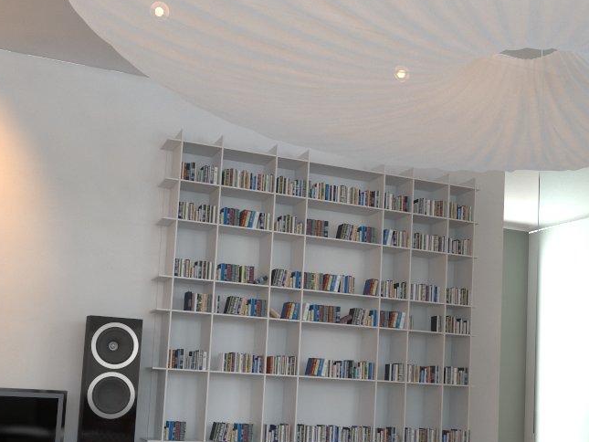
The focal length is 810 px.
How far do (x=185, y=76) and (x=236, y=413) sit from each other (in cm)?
368

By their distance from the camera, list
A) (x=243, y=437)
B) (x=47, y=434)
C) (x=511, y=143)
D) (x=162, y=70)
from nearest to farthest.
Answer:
(x=162, y=70), (x=511, y=143), (x=47, y=434), (x=243, y=437)

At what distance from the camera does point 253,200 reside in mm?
5023

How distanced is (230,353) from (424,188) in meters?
1.78

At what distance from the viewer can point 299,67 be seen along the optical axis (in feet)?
3.89

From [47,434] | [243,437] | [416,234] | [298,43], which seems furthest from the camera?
[416,234]

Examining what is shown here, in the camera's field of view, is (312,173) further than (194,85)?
Yes

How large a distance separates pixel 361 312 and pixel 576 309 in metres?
2.25

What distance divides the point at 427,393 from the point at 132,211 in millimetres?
2196

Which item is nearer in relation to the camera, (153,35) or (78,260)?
(153,35)

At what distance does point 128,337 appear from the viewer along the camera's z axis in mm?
4283

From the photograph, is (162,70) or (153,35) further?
(162,70)

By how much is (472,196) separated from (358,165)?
2.58 feet

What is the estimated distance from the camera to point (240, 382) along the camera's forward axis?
479 cm

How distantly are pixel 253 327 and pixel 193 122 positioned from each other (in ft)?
4.22

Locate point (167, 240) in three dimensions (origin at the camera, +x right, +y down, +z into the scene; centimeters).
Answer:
(-74, 12, 476)

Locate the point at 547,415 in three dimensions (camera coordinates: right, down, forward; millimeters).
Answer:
(907, 693, 2821)

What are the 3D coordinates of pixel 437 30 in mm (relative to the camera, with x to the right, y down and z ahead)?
(179, -236, 1037)

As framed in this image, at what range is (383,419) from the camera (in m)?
5.08

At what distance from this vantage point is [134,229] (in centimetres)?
473

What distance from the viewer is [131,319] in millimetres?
4307

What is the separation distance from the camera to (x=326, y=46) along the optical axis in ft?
3.65

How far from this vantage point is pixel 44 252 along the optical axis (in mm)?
4526
